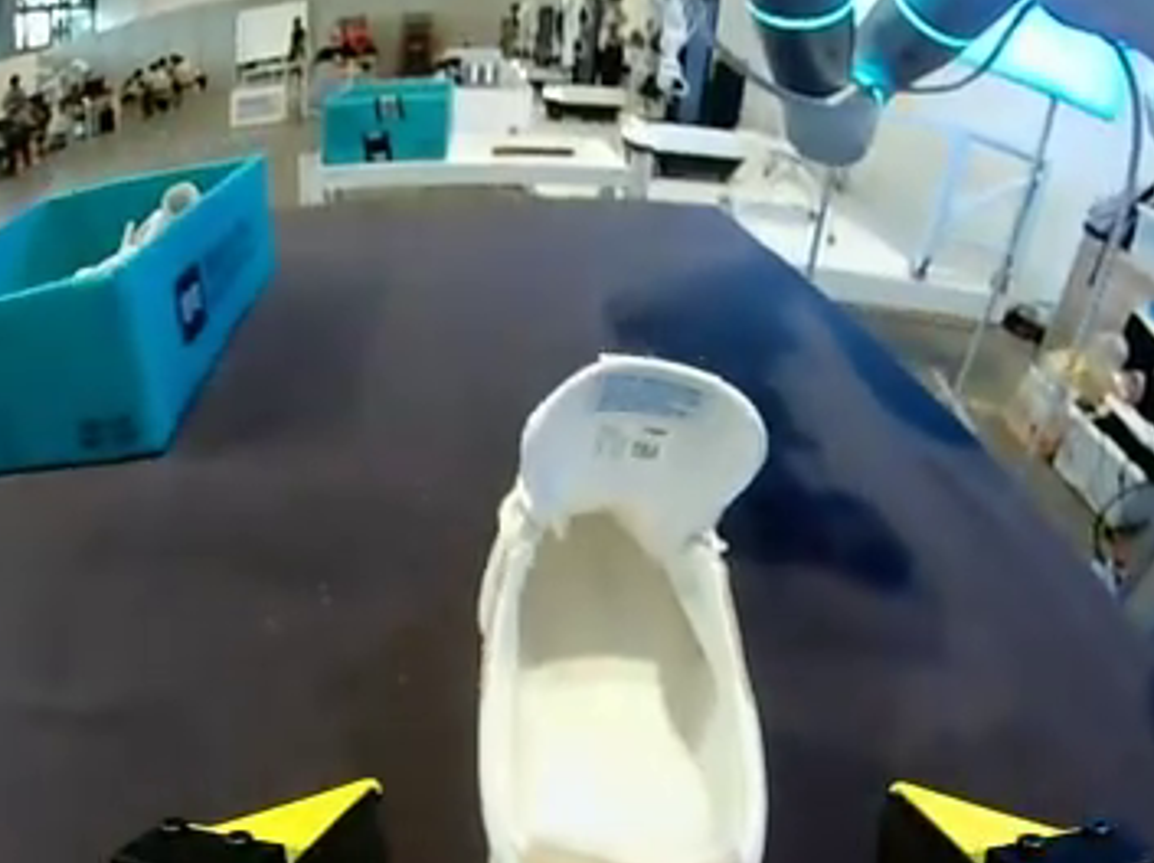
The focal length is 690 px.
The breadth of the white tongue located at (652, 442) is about 3 inches.
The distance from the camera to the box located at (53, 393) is 13 inches.
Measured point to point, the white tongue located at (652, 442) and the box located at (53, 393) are 17 inches apart.
